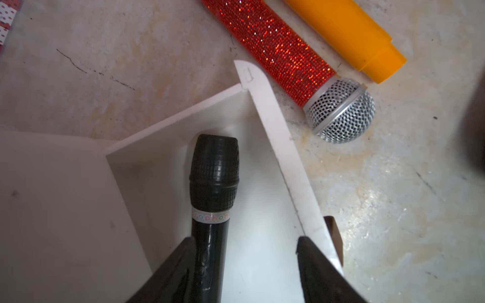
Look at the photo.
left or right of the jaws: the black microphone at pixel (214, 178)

left

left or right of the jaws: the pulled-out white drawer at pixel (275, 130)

right

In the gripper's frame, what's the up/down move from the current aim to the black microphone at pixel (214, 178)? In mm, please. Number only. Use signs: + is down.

-6

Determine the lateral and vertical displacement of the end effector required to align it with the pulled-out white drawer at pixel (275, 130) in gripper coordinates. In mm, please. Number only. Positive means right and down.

(20, -48)

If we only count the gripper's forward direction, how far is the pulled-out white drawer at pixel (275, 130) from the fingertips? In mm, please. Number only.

41

